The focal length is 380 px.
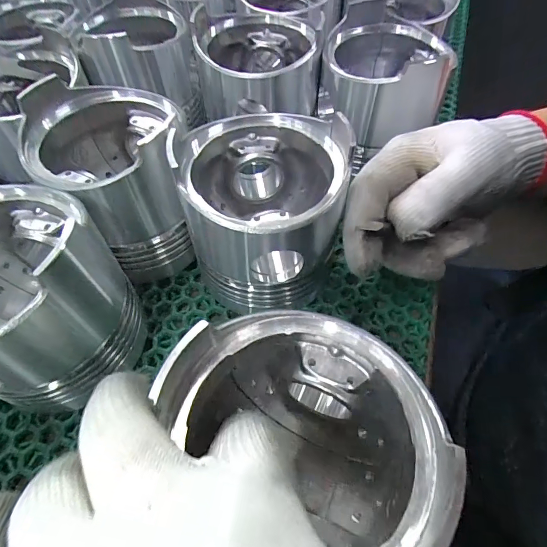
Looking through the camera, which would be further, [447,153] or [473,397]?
[473,397]

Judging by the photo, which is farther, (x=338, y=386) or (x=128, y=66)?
(x=128, y=66)

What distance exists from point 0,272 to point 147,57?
16.7cm

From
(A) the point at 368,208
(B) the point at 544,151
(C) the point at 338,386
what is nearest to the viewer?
(C) the point at 338,386

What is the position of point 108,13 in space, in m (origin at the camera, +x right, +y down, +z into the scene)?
(-0.121, -0.191, 0.278)

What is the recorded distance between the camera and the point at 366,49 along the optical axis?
10.79 inches

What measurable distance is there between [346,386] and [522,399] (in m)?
0.230

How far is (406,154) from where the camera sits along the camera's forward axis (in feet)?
0.648

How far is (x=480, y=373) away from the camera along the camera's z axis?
1.174 feet

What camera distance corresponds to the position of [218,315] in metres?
0.234

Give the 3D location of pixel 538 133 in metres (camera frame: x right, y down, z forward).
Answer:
(0.159, -0.084, 0.226)

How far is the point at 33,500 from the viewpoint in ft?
0.314

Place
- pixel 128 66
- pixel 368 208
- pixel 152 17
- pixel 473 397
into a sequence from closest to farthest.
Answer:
pixel 368 208 < pixel 128 66 < pixel 152 17 < pixel 473 397

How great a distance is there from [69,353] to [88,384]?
24 mm

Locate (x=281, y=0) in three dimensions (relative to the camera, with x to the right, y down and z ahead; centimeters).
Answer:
(0.7, -23.4, 32.5)

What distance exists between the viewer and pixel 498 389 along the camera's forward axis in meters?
0.319

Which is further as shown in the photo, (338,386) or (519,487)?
(519,487)

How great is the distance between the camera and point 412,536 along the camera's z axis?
3.94 inches

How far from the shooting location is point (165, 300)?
0.236m

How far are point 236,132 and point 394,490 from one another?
181mm

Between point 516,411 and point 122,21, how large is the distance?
16.44 inches

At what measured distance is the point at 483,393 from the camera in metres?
0.335

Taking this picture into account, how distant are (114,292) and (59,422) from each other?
72mm
